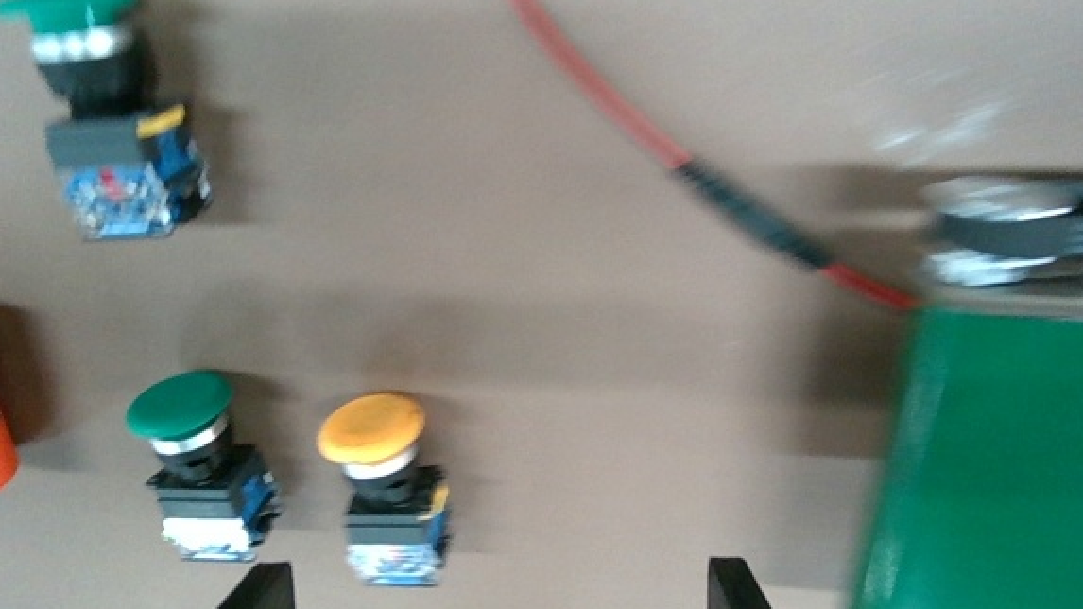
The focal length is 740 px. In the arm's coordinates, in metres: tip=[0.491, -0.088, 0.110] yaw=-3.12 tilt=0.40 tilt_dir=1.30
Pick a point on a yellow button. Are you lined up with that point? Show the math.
Yellow button: at (369, 430)
Going straight down, the gripper lands at: (560, 318)
Offset right in the picture ≈ -0.071 m
Offset up in the picture ≈ -0.038 m
Picture right, in the arm's axes = (cos(yaw), sin(yaw)) = (cos(-3.12), sin(-3.12)) = (-1.000, -0.022)
Picture up, in the arm's axes = (-sin(yaw), cos(yaw)) = (0.022, -1.000)
Move = offset right × picture right + offset up × picture up = -0.071 × (-1.000, -0.022) + (-0.038) × (0.022, -1.000) = (0.070, 0.040) m
Target = tip + move = (0.491, -0.088) + (0.070, 0.040) = (0.561, -0.048) m
Distance to move = √(0.070² + 0.040²) = 0.081 m
Lined up (within 0.02 m)? 0.081 ≥ 0.02, so no
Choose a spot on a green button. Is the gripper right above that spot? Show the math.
Green button: at (176, 407)
Going straight down, the gripper lands at: (560, 318)
Offset right in the picture ≈ -0.148 m
Offset up in the picture ≈ -0.032 m
Picture right, in the arm's axes = (cos(yaw), sin(yaw)) = (cos(-3.12), sin(-3.12)) = (-1.000, -0.022)
Picture up, in the arm's axes = (-sin(yaw), cos(yaw)) = (0.022, -1.000)
Move = offset right × picture right + offset up × picture up = -0.148 × (-1.000, -0.022) + (-0.032) × (0.022, -1.000) = (0.147, 0.035) m
Target = tip + move = (0.491, -0.088) + (0.147, 0.035) = (0.638, -0.053) m
Distance to move = √(0.147² + 0.035²) = 0.151 m
Lined up (within 0.02 m)? 0.151 ≥ 0.02, so no
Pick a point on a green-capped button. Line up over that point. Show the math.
Green-capped button: at (55, 10)
Going straight down, the gripper lands at: (560, 318)
Offset right in the picture ≈ -0.146 m
Offset up in the picture ≈ 0.112 m
Picture right, in the arm's axes = (cos(yaw), sin(yaw)) = (cos(-3.12), sin(-3.12)) = (-1.000, -0.022)
Picture up, in the arm's axes = (-sin(yaw), cos(yaw)) = (0.022, -1.000)
Move = offset right × picture right + offset up × picture up = -0.146 × (-1.000, -0.022) + 0.112 × (0.022, -1.000) = (0.148, -0.109) m
Target = tip + move = (0.491, -0.088) + (0.148, -0.109) = (0.639, -0.197) m
Distance to move = √(0.148² + (-0.109)²) = 0.184 m
Already lined up (within 0.02 m)? 0.184 ≥ 0.02, so no
